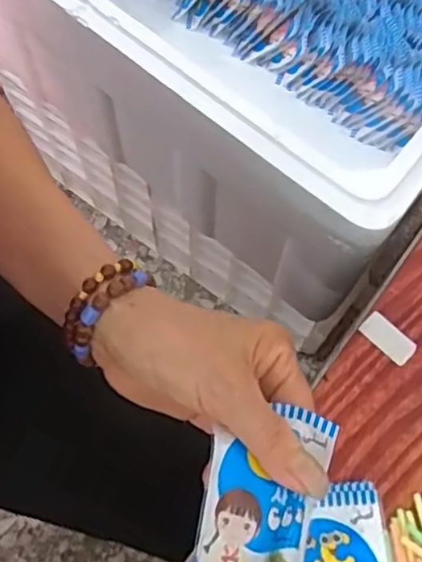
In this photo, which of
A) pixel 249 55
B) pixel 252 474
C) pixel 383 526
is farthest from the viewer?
pixel 249 55

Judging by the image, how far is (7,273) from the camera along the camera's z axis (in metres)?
0.362

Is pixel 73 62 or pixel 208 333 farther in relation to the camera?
pixel 73 62

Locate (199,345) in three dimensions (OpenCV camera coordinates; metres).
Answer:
(-0.005, 0.029, 0.302)

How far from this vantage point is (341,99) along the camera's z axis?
25.12 inches

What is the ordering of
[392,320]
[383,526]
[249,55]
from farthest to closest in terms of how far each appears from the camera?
[249,55] → [392,320] → [383,526]

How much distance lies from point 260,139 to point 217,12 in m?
0.343

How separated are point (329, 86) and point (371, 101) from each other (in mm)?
53

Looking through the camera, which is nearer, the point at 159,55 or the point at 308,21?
the point at 159,55

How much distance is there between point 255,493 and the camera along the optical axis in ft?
0.963

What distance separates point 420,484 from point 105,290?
201mm

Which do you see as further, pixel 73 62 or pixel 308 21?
pixel 308 21

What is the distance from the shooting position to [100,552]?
930 millimetres

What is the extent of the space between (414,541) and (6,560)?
740 mm

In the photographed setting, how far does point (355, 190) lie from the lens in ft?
1.289

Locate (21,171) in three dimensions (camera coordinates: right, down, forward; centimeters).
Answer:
(-11.0, -6.4, 34.9)

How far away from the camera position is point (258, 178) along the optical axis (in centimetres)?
43.5

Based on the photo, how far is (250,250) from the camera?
564 mm

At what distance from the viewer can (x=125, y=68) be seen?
44.9cm

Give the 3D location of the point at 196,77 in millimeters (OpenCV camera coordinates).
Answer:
(-11, -147, 423)

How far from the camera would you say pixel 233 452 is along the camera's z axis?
29.7 cm

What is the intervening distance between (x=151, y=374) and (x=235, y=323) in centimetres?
4.8

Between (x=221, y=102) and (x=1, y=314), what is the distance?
9.46 inches
